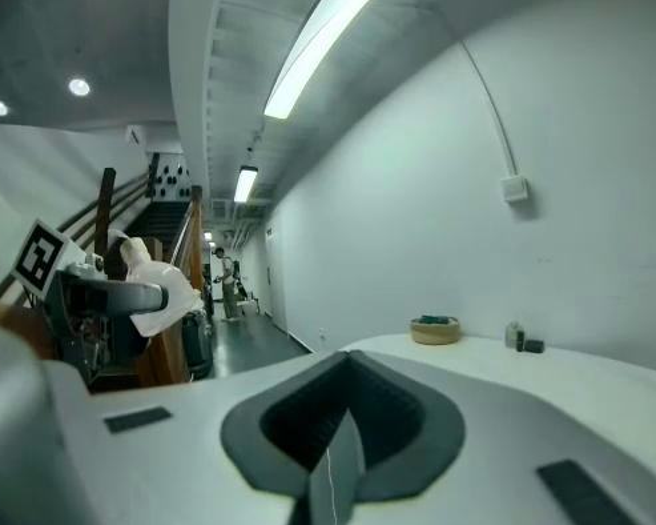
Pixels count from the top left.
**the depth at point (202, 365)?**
roughly 196.4 cm

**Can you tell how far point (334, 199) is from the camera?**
roughly 171.1 cm

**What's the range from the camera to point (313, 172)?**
roughly 207.7 cm

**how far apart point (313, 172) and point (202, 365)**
roughly 247.8 cm

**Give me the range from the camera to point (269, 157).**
roughly 254.5 cm

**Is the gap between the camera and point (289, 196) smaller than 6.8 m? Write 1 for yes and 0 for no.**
1

